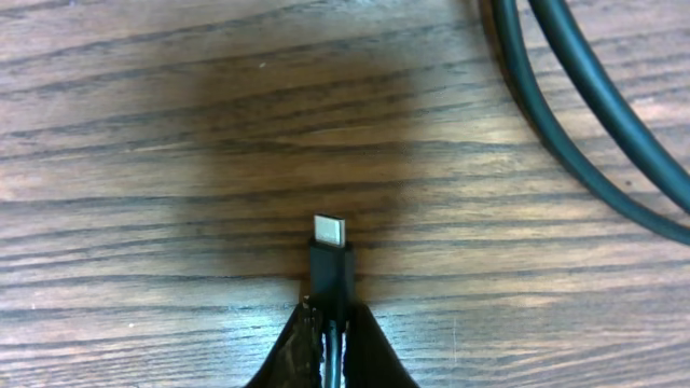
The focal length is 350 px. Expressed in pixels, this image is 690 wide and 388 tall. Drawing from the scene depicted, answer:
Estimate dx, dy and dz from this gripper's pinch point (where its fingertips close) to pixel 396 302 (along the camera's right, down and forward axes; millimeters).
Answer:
(15, -4, 2)

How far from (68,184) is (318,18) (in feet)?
0.230

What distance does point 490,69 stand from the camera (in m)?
0.079

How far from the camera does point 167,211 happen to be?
3.38 inches

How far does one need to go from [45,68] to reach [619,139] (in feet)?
0.412

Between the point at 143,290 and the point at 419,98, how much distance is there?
0.282 ft

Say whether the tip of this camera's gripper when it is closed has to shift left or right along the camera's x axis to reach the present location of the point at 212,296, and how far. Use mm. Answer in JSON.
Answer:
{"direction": "left", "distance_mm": 34}

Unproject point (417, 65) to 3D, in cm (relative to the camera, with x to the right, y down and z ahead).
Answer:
(1.7, -2.8, 7.8)

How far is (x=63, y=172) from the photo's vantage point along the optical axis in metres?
0.082

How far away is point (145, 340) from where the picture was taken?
0.319ft

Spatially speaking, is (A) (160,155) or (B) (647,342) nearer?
(A) (160,155)

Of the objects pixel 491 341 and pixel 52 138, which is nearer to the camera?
pixel 52 138

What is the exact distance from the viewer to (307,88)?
3.08 inches

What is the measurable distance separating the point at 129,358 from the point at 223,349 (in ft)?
0.088

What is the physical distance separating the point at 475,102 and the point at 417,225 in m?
0.033

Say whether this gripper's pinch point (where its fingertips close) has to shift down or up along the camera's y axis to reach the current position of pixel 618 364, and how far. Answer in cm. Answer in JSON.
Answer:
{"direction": "down", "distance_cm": 1.9}

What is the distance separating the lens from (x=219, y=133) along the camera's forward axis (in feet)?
0.264

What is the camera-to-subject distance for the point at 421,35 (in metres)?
0.076

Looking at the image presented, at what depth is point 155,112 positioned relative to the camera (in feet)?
0.257

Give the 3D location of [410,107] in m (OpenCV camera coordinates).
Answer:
(0.016, -0.020, 0.080)

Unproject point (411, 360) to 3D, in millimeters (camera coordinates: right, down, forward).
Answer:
(21, 50, 103)

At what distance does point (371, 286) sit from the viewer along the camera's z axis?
0.311 ft

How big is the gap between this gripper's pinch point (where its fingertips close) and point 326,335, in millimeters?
6

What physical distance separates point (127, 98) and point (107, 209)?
0.092 feet

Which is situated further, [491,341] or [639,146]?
[491,341]
